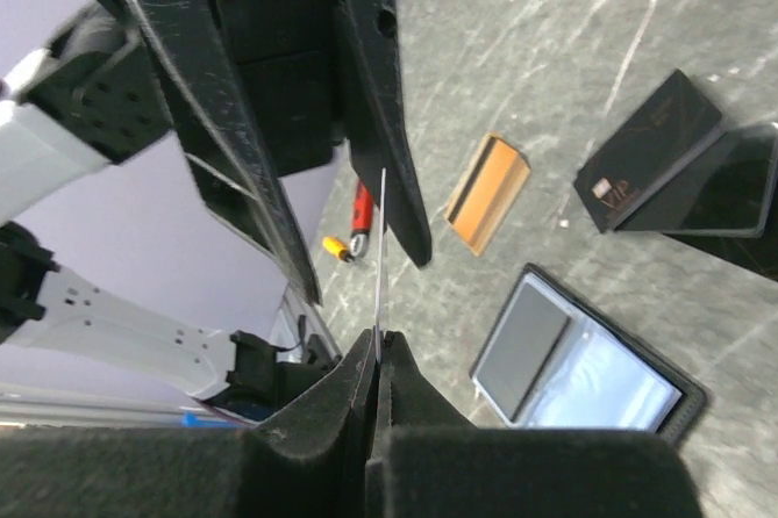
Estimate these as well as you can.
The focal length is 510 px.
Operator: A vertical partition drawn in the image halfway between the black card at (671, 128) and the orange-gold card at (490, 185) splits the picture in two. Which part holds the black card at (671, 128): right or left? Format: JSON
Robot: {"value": "right"}
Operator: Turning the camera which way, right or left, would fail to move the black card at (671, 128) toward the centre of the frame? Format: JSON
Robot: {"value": "left"}
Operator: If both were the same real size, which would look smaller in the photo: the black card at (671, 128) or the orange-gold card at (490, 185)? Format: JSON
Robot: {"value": "the orange-gold card"}
